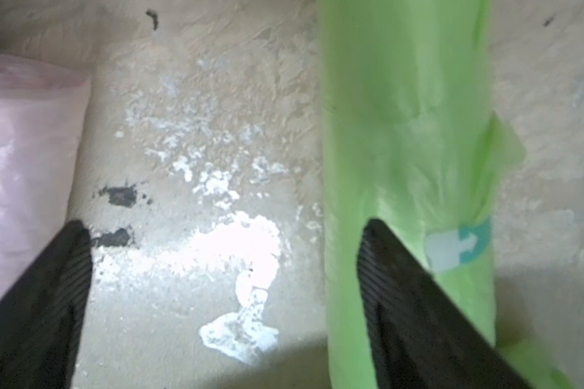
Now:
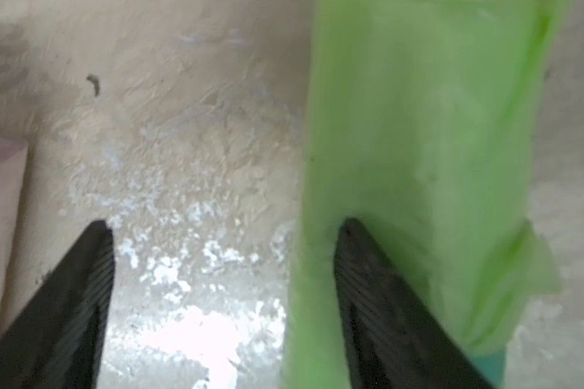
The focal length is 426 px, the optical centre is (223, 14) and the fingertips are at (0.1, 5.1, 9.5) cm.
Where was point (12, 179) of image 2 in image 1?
[83, 103]
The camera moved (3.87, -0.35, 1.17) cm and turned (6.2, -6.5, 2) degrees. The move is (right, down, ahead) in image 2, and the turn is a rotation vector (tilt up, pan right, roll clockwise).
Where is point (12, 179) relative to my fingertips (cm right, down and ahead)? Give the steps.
Same point in image 1: (83, 103)
Lens distortion: small
With the camera's turn undone = (83, 103) rotated by (-6.2, 6.5, -2) degrees = (136, 153)
Disparity in x = 136 - 12 = 124 px
Pixels from centre = 136 - 223 = -87 px
Depth = (focal length × move right - pixels from centre × move ahead) / disparity = (426 × 3.87 - (-87) × 1.17) / 124 = (1648.62 - (-101.79)) / 124 = 1750.41 / 124 = 14.1 cm
Right of the camera ≈ -7.0 cm
Down from the camera ≈ 5.1 cm
From the fingertips = (right, down, depth) - fingertips = (-7.0, 5.1, 14.1) - (0.1, 5.1, 9.5) = (-7.1, 0.0, 4.6) cm
If I closed now, would that point be between the fingertips? no
